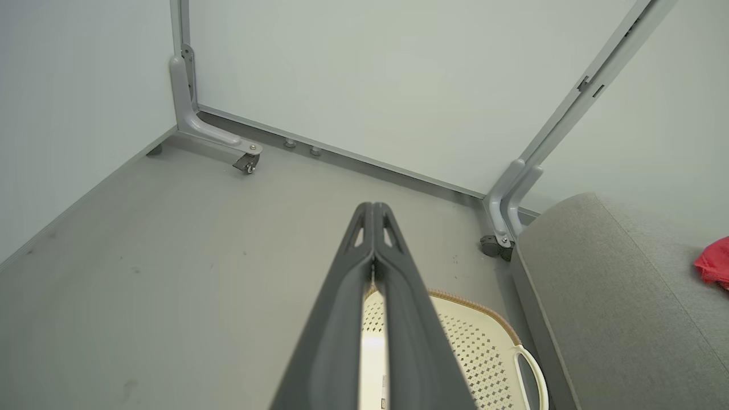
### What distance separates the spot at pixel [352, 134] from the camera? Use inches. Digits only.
32.5

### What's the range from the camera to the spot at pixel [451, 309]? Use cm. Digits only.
50.3

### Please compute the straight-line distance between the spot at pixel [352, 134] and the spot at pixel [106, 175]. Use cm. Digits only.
57.4

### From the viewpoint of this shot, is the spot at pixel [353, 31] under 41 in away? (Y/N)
Y

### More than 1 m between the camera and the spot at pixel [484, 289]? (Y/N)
N

